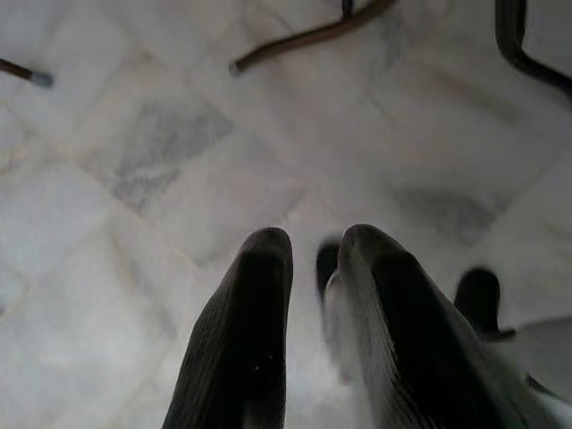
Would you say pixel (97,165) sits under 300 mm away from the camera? no
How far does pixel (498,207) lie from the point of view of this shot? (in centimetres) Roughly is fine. 65
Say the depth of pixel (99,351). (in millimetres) 676
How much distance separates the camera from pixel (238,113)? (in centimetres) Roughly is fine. 69
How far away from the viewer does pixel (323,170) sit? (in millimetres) 670
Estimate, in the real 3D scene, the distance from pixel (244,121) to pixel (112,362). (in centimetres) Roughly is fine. 51
